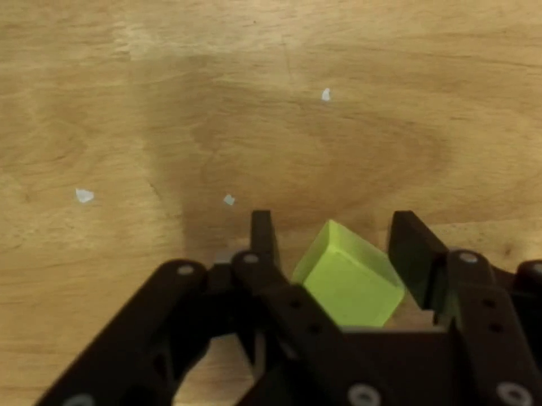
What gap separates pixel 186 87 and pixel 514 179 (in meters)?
0.14

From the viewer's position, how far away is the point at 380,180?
17.2 centimetres

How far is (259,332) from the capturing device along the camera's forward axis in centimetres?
10.3

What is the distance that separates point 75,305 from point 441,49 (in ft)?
0.62

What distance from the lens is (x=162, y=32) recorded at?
16.5 cm

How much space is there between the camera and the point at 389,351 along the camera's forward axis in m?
0.09

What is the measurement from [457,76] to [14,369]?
0.760ft

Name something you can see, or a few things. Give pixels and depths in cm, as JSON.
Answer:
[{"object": "yellow cube", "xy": [352, 287], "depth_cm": 14.9}, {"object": "wooden tabletop", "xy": [41, 113], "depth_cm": 17.1}]

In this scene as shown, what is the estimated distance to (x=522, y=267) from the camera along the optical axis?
0.12 meters

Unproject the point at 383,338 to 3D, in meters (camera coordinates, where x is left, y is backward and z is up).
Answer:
(-0.025, -0.095, -0.031)

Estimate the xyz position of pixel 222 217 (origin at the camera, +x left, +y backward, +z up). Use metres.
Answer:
(0.021, -0.176, -0.006)

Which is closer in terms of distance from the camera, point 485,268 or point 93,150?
point 485,268

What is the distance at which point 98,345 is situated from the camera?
8.6 cm

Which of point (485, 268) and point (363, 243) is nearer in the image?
point (485, 268)

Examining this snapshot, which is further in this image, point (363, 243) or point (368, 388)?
point (363, 243)

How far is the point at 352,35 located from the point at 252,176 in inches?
2.69

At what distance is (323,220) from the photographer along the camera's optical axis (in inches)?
6.91

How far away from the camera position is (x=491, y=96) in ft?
0.55
